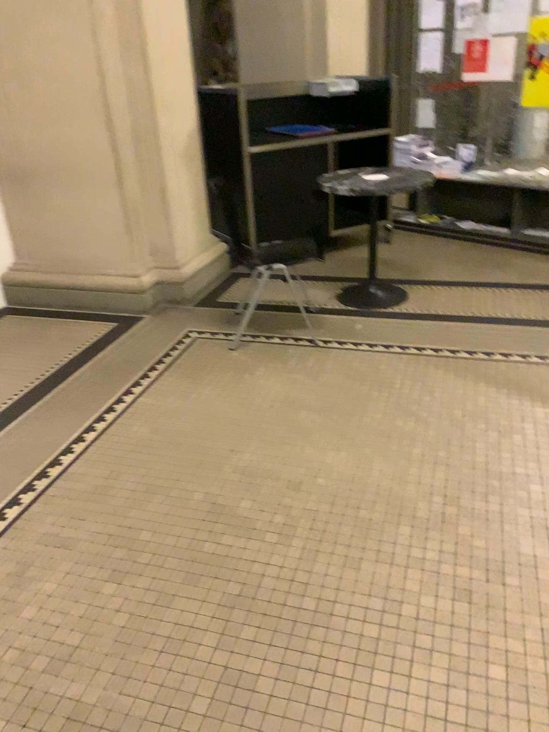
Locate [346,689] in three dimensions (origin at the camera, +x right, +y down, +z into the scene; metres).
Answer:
(0.17, 0.79, 1.45)

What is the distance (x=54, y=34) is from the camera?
10.7ft

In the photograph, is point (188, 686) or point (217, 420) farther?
point (217, 420)

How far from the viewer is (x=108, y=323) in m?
3.68

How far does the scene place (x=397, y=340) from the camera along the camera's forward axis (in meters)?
3.22

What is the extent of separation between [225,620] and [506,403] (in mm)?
1546

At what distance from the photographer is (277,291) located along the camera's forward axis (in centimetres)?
396

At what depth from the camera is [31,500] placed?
2152 mm

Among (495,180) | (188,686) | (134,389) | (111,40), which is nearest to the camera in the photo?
(188,686)

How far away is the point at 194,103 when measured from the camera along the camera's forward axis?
374cm

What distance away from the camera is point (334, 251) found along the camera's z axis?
15.5 feet

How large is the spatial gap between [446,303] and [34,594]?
276 centimetres

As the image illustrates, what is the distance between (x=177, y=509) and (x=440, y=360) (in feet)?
5.09

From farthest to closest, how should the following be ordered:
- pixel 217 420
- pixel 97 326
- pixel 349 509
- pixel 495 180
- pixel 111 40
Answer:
1. pixel 495 180
2. pixel 97 326
3. pixel 111 40
4. pixel 217 420
5. pixel 349 509

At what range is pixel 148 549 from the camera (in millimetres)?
1906

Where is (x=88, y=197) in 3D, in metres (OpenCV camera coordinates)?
(-1.10, -0.96, 3.62)

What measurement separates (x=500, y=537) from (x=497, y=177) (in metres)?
3.56

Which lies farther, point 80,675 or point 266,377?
point 266,377

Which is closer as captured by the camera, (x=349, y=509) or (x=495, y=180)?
(x=349, y=509)

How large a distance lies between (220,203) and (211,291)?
1.03m

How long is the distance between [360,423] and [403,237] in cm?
285

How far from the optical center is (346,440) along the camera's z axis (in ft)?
7.91

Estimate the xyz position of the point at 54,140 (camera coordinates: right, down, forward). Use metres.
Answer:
(-1.27, -1.26, 3.52)
